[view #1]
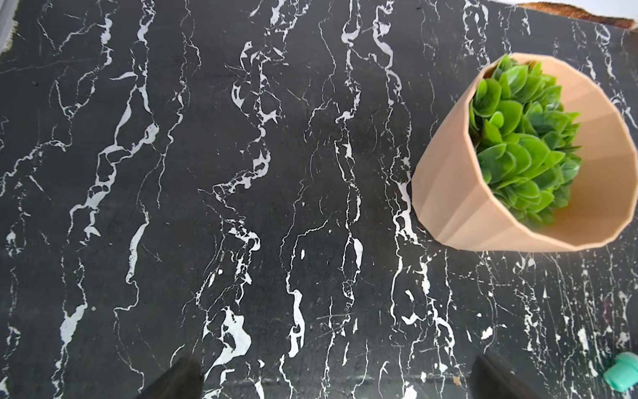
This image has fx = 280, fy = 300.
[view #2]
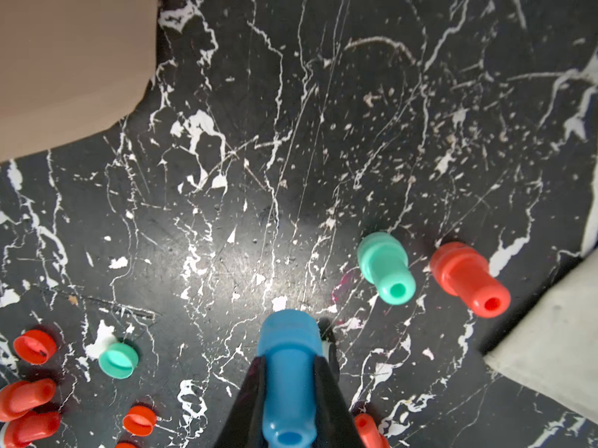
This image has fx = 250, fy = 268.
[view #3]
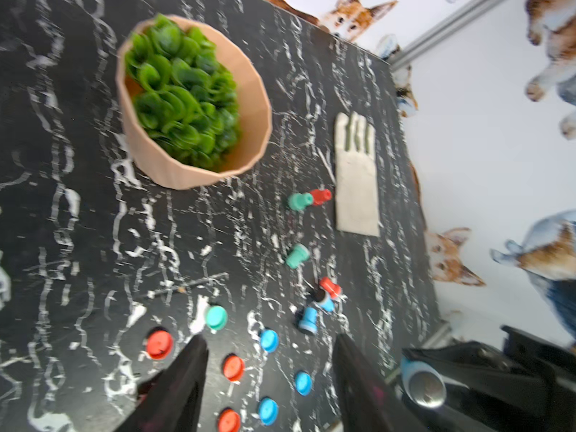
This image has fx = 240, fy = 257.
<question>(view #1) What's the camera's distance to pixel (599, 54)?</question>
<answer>Somewhere near 379mm.</answer>
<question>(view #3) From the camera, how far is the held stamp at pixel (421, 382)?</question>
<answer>It's roughly 183mm from the lens.</answer>
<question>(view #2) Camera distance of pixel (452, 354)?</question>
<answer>It's about 180mm away.</answer>
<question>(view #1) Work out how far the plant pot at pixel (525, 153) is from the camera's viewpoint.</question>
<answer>The camera is 170mm from the plant pot at pixel (525, 153).</answer>
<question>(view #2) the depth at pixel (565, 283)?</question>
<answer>Somewhere near 153mm.</answer>
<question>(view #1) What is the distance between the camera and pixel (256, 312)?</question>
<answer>Depth: 242mm.</answer>
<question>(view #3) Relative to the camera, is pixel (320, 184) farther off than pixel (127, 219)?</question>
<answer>yes</answer>
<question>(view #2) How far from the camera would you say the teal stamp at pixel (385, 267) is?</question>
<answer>126mm.</answer>
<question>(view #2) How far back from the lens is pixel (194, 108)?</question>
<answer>132mm from the camera.</answer>
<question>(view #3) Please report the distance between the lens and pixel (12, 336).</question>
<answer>The camera is 192mm from pixel (12, 336).</answer>
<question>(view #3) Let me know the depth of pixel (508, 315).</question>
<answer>Its depth is about 610mm.</answer>
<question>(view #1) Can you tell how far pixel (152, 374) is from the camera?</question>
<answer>Close to 223mm.</answer>
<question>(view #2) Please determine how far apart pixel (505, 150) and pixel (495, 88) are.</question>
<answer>roughly 30mm</answer>
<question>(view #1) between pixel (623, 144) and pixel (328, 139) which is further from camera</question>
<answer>Pixel (328, 139) sits farther back.</answer>
